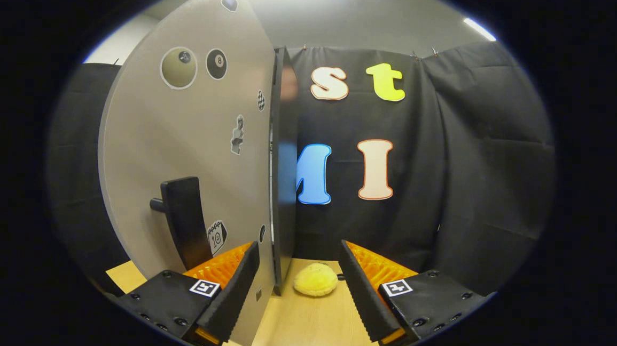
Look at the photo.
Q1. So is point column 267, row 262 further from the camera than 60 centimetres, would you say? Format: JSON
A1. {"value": false}

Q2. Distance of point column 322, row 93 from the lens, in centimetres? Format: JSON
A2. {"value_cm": 82.3}

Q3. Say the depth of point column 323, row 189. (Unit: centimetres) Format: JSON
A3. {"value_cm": 83.8}

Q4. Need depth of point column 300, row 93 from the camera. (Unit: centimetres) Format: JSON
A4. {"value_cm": 83.4}

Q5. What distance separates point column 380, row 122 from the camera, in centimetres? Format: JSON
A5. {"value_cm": 79.3}

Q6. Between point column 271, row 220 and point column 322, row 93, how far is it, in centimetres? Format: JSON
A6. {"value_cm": 74.6}

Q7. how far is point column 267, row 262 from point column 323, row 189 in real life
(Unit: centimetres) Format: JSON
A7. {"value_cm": 49.0}

